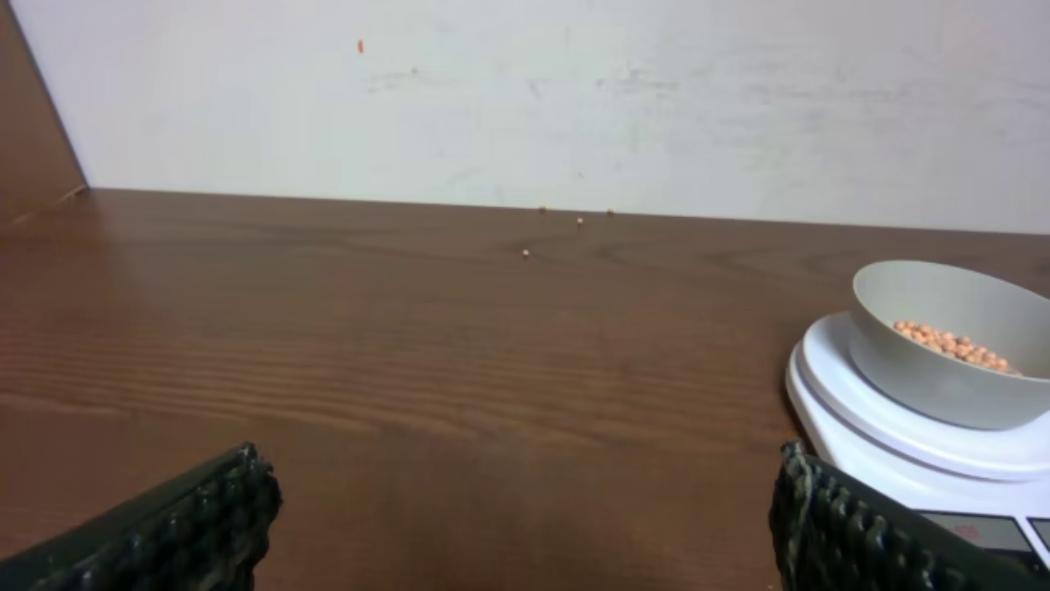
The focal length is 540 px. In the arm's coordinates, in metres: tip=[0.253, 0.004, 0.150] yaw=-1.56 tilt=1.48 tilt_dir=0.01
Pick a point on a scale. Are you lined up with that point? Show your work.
Scale: at (968, 475)
Going straight down, the gripper lands: below the image
Offset right in the image ≈ 0.230 m
Offset up in the image ≈ 0.120 m
Image right, in the arm's axes = (cos(yaw), sin(yaw)) = (cos(-1.56), sin(-1.56)) = (0.011, -1.000)
Image up, in the arm's axes = (-sin(yaw), cos(yaw)) = (1.000, 0.011)
Move = offset right * image right + offset up * image up = 0.230 * (0.011, -1.000) + 0.120 * (1.000, 0.011) = (0.123, -0.229) m
Goal = tip + move = (0.253, 0.004) + (0.123, -0.229) = (0.376, -0.225) m
Length of the move = sqrt(0.123^2 + (-0.229)^2) = 0.260 m
Lined up (within 0.02 m)? 0.260 >= 0.02, so no
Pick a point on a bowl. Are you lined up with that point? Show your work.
Bowl: at (942, 296)
Going straight down, the gripper lands: below the image
Offset right in the image ≈ 0.269 m
Offset up in the image ≈ 0.227 m
Image right, in the arm's axes = (cos(yaw), sin(yaw)) = (cos(-1.56), sin(-1.56)) = (0.011, -1.000)
Image up, in the arm's axes = (-sin(yaw), cos(yaw)) = (1.000, 0.011)
Move = offset right * image right + offset up * image up = 0.269 * (0.011, -1.000) + 0.227 * (1.000, 0.011) = (0.230, -0.267) m
Goal = tip + move = (0.253, 0.004) + (0.230, -0.267) = (0.483, -0.263) m
Length of the move = sqrt(0.230^2 + (-0.267)^2) = 0.352 m
Lined up (within 0.02 m)? 0.352 >= 0.02, so no
